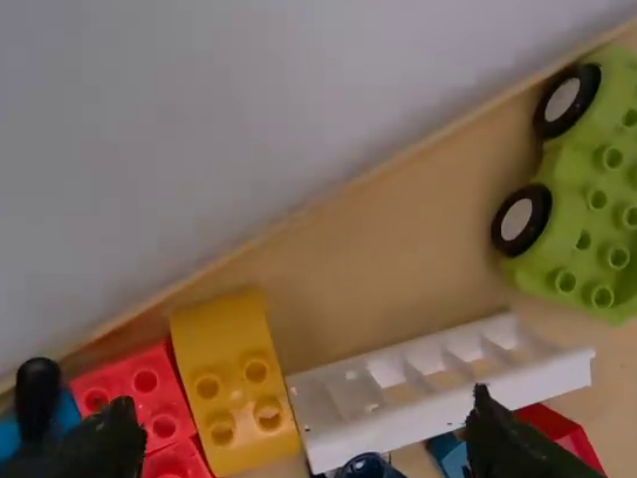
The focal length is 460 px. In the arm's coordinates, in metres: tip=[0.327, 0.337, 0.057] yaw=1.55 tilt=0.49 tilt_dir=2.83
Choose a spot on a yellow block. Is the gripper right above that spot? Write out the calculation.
Yellow block: at (226, 360)
Where the gripper would land: (274, 364)
Error right in the picture ~ -0.015 m
Error up in the picture ~ 0.002 m
Picture right, in the arm's axes = (cos(yaw), sin(yaw)) = (cos(1.55), sin(1.55)) = (0.021, 1.000)
Picture up, in the arm's axes = (-sin(yaw), cos(yaw)) = (-1.000, 0.021)
Move = error right * picture right + error up * picture up = -0.015 * (0.021, 1.000) + 0.002 * (-1.000, 0.021) = (-0.002, -0.015) m
Target = tip + move = (0.327, 0.337) + (-0.002, -0.015) = (0.325, 0.322) m
Length of the move = sqrt((-0.002)**2 + (-0.015)**2) = 0.015 m
Lined up (within 0.02 m)? 0.015 < 0.02, so yes
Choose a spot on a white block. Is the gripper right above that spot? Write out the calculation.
White block: at (347, 409)
Where the gripper would land: (274, 364)
Error right in the picture ~ 0.023 m
Error up in the picture ~ -0.014 m
Picture right, in the arm's axes = (cos(yaw), sin(yaw)) = (cos(1.55), sin(1.55)) = (0.021, 1.000)
Picture up, in the arm's axes = (-sin(yaw), cos(yaw)) = (-1.000, 0.021)
Move = error right * picture right + error up * picture up = 0.023 * (0.021, 1.000) + (-0.014) * (-1.000, 0.021) = (0.014, 0.023) m
Target = tip + move = (0.327, 0.337) + (0.014, 0.023) = (0.341, 0.360) m
Length of the move = sqrt(0.014**2 + 0.023**2) = 0.027 m
Lined up (within 0.02 m)? 0.027 >= 0.02, so no
